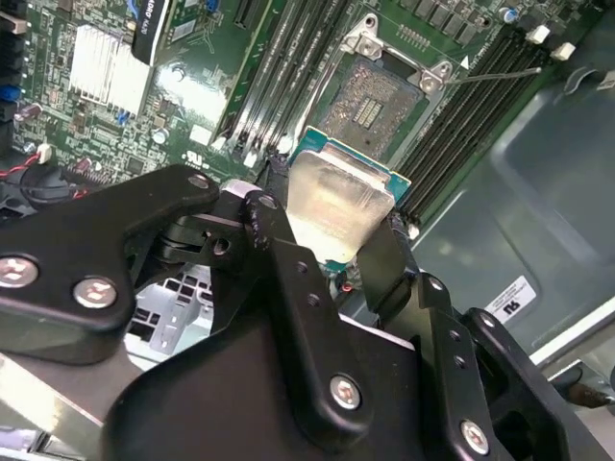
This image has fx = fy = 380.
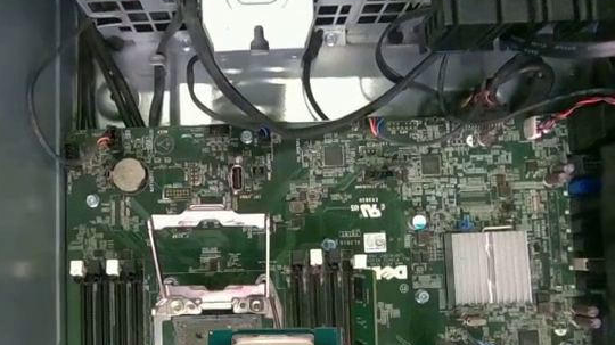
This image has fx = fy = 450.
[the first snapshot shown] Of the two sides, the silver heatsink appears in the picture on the left.
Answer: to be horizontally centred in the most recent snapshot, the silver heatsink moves left.
